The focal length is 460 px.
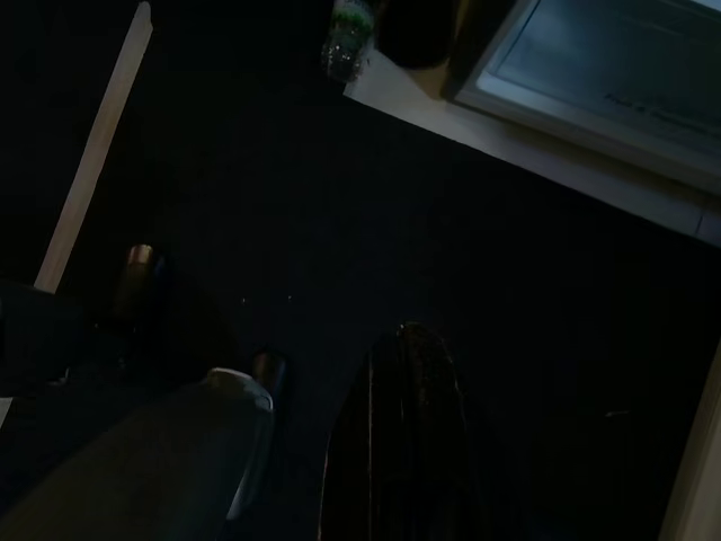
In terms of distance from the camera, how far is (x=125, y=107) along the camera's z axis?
23.80 inches

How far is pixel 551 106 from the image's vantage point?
54.3 cm

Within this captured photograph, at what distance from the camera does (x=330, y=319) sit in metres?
0.606

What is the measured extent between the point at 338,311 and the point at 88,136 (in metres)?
0.420

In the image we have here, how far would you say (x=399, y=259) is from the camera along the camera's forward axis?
23.85 inches

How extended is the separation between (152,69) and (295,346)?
1.396 feet

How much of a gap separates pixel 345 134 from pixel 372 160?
0.165ft

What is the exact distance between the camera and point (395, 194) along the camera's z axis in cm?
60.6

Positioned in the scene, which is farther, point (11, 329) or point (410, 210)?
point (410, 210)

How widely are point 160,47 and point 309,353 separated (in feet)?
1.524

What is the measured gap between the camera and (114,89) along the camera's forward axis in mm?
621

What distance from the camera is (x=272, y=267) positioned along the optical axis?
606mm

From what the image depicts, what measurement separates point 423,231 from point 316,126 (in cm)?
20.2

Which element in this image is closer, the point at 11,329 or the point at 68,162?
the point at 11,329

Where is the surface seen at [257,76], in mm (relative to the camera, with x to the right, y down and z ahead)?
(-136, -258, 606)

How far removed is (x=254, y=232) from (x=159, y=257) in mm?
130

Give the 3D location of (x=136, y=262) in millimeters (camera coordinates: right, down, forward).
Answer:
(-292, -6, 592)

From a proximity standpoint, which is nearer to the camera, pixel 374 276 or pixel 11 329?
pixel 11 329

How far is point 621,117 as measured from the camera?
0.518m

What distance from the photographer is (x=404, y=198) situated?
0.606m

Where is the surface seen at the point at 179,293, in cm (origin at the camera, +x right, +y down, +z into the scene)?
(-23.9, 3.6, 60.0)
